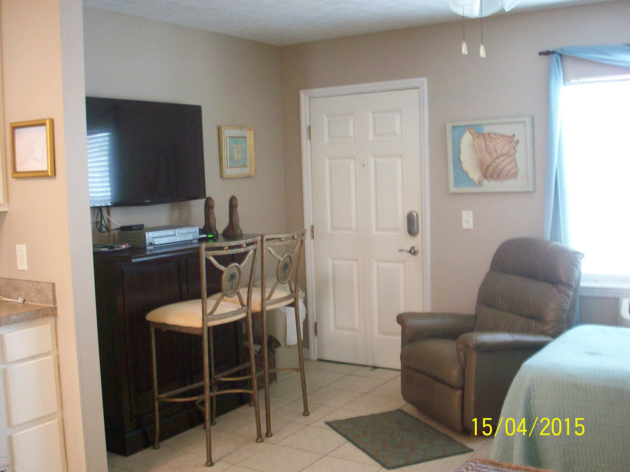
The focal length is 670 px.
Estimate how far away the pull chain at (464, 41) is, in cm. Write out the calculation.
Edges: (464, 6), (464, 55)
Physical span ≈ 18.4 cm
Span in the image = 55 - 6 = 49 px
Depth = focal length × physical span / span in the image = 670 × 18.4 / 49 = 251.6 cm
